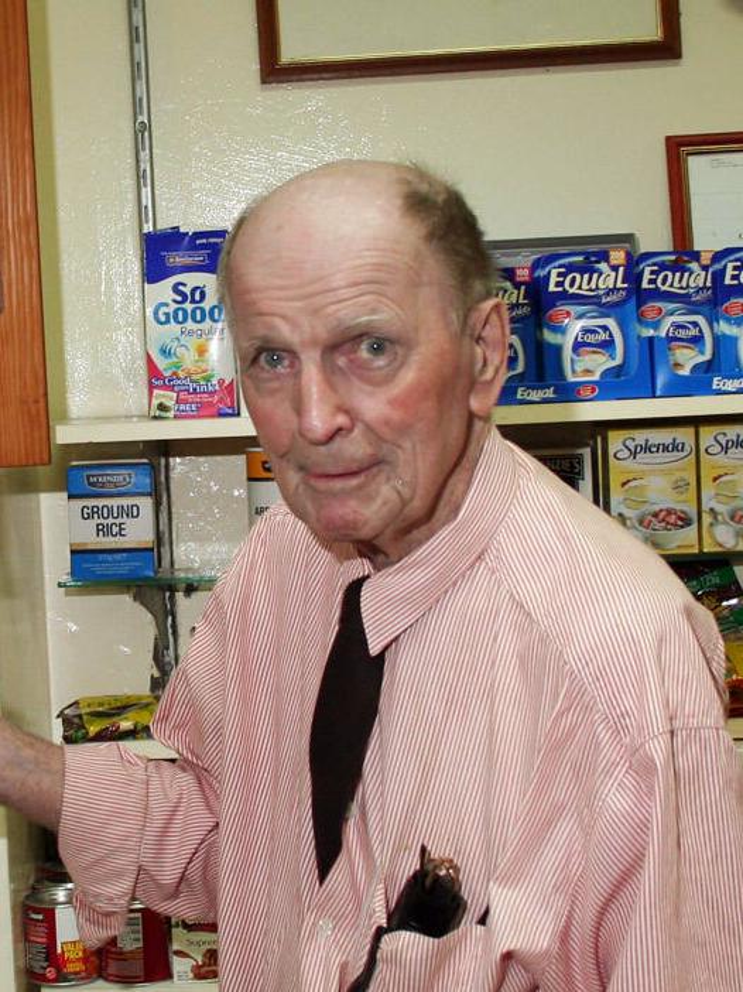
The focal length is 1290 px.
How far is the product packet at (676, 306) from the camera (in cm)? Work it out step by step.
Endpoints: (673, 252), (679, 377)
Physical size ≈ 18.1 cm
Apparent size = √((679 − 673)² + (377 − 252)²) = 125 px
Depth = focal length × physical size / apparent size = 1290 × 18.1 / 125 = 186.8 cm
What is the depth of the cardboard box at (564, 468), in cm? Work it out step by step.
Endpoints: (532, 455), (593, 455)
Physical size ≈ 9.5 cm
Apparent size = 593 − 532 = 61 px
Depth = focal length × physical size / apparent size = 1290 × 9.5 / 61 = 200.9 cm
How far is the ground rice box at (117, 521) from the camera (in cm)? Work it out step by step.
Endpoints: (112, 461), (112, 582)
Physical size ≈ 18.4 cm
Apparent size = 582 − 461 = 121 px
Depth = focal length × physical size / apparent size = 1290 × 18.4 / 121 = 196.2 cm
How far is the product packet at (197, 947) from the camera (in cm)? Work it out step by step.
Endpoints: (194, 923), (194, 981)
Physical size ≈ 8.8 cm
Apparent size = 981 − 923 = 58 px
Depth = focal length × physical size / apparent size = 1290 × 8.8 / 58 = 195.7 cm
